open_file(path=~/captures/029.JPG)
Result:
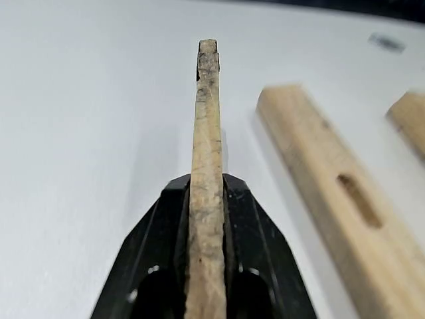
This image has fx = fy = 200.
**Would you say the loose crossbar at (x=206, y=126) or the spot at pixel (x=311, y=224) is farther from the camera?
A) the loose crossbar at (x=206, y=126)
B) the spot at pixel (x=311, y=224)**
B

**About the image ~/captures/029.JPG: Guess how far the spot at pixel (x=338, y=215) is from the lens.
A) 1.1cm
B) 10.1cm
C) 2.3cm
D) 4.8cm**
B

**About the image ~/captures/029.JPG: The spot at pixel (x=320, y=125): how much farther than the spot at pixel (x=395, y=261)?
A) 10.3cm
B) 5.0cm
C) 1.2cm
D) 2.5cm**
B

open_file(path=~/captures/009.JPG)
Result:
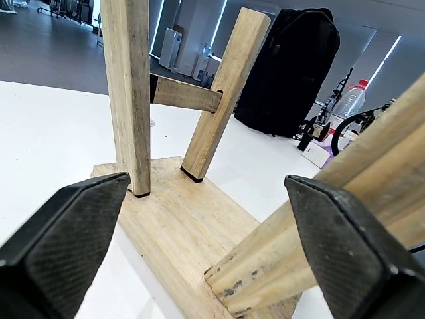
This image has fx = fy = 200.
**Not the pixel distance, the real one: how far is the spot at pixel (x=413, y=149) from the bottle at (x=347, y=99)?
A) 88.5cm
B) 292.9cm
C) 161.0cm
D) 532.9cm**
A

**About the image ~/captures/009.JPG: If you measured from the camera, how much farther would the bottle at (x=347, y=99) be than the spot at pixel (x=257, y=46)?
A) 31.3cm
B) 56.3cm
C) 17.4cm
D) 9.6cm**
B

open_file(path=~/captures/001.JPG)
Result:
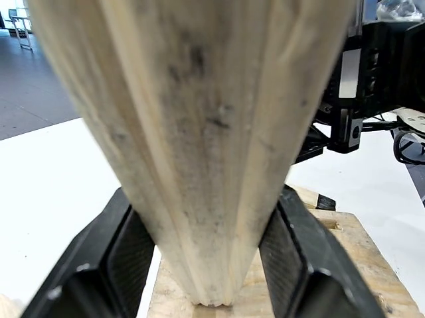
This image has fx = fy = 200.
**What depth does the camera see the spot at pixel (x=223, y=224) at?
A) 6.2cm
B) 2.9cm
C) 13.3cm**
A

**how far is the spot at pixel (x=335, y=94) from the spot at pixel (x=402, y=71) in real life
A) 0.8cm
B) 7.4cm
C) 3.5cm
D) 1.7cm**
C

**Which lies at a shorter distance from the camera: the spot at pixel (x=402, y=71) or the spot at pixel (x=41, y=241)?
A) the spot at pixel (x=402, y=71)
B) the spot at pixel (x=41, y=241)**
A

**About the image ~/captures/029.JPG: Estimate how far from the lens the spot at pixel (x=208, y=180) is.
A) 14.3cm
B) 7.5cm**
B

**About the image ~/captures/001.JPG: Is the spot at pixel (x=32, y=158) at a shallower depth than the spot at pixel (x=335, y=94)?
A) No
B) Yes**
A

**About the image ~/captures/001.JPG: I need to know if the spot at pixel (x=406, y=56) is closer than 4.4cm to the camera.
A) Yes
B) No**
B

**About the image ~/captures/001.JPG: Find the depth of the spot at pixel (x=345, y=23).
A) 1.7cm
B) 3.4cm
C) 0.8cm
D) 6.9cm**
B

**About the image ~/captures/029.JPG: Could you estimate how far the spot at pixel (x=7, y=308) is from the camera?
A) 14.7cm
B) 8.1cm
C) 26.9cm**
B

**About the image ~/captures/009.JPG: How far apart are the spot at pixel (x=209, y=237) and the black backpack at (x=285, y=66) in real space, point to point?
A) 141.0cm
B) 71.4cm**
B

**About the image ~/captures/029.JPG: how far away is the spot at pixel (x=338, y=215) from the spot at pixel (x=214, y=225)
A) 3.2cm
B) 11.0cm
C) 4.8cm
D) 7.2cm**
D

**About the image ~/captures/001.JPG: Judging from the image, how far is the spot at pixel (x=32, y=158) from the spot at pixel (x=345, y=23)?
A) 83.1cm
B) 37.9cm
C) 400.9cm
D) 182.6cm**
B

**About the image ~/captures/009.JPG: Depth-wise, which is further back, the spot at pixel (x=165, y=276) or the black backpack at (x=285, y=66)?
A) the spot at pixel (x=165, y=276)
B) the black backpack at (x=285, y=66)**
B

